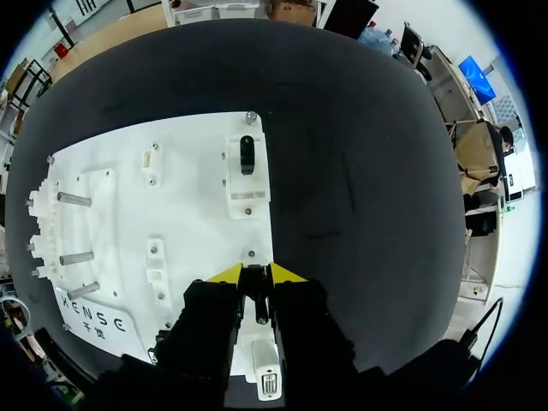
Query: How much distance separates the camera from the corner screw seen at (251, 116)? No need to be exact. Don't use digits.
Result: six inches
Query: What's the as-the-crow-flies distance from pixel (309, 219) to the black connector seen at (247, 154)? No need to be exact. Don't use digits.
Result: three inches
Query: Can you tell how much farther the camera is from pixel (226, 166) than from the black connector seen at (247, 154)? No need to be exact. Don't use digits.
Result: one inch
